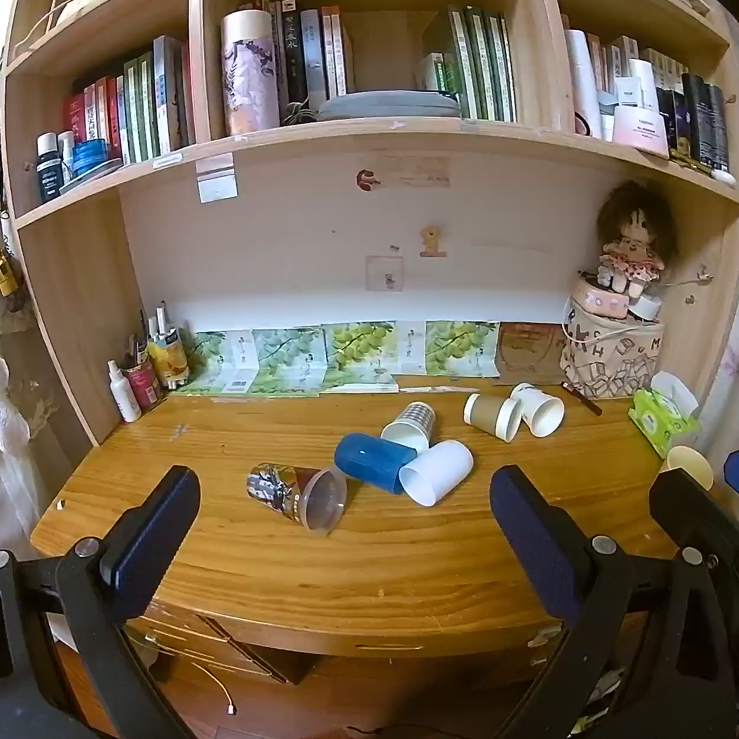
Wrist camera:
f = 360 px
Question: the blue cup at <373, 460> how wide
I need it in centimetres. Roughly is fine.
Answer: ~7 centimetres

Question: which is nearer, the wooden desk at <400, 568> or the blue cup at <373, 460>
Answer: the wooden desk

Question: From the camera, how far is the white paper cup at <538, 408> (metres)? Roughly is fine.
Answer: ~0.51 metres

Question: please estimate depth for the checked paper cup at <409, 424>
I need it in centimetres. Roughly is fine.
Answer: ~51 centimetres

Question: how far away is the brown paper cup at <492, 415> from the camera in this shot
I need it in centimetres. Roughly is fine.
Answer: ~53 centimetres

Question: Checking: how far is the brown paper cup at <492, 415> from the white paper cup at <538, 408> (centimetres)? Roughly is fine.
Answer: ~8 centimetres

